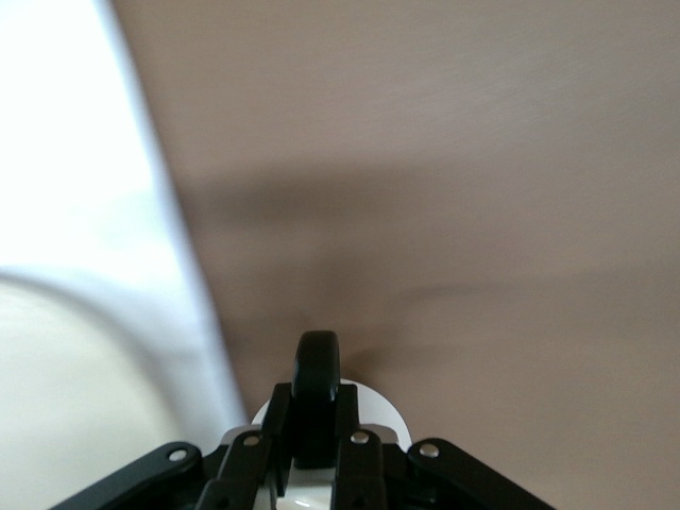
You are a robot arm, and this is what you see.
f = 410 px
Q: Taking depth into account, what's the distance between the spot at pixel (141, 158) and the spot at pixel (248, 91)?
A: 7 centimetres
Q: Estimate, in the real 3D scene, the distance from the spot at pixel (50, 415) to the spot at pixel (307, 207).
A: 22 centimetres
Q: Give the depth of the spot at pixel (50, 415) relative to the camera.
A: 26 centimetres
